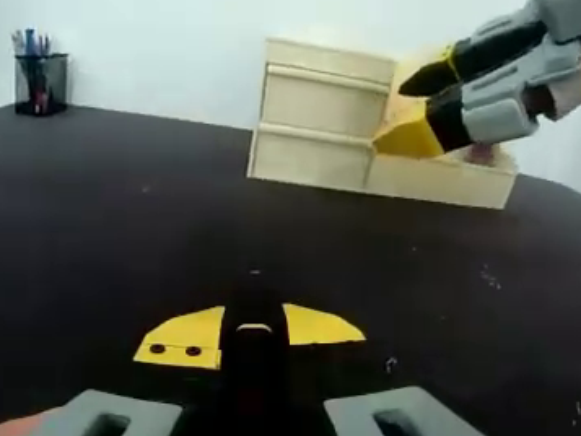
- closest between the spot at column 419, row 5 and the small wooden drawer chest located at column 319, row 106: The small wooden drawer chest located at column 319, row 106.
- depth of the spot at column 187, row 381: 6.9 centimetres.
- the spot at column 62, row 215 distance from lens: 22.0 centimetres.
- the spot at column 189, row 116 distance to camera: 53.4 centimetres.
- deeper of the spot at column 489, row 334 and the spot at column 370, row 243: The spot at column 370, row 243.
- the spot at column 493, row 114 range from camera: 13.0 centimetres.
